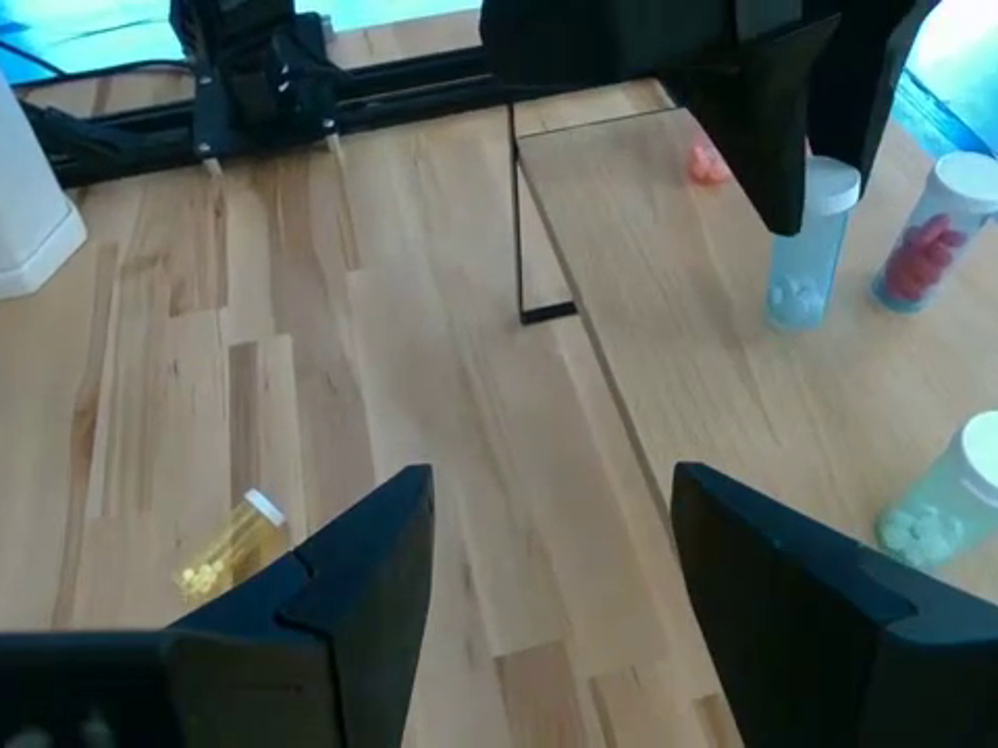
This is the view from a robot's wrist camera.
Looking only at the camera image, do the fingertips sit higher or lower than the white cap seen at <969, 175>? lower
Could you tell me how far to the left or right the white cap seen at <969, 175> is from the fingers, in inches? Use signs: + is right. 6.2
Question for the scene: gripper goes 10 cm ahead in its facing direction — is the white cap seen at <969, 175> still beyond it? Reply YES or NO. YES
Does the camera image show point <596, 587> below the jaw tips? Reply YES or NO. YES
